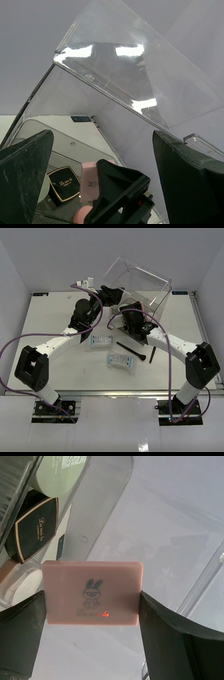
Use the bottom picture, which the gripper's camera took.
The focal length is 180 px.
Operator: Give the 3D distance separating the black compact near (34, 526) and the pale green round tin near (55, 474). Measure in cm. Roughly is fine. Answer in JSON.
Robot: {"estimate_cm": 5}
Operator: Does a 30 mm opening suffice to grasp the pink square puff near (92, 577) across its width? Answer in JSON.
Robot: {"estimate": false}
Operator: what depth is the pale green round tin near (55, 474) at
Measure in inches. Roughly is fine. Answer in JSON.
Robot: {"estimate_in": 6}
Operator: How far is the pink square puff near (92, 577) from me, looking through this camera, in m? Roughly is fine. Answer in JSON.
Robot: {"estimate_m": 0.13}
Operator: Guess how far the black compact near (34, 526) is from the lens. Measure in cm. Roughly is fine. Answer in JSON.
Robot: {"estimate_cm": 18}
